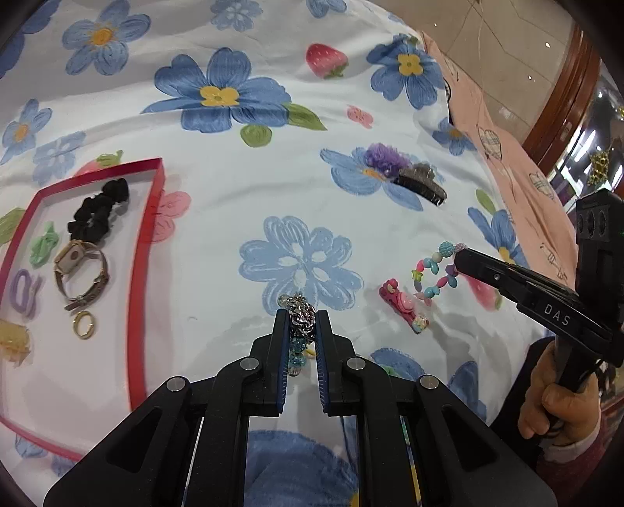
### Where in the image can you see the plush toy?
I can't see the plush toy here.

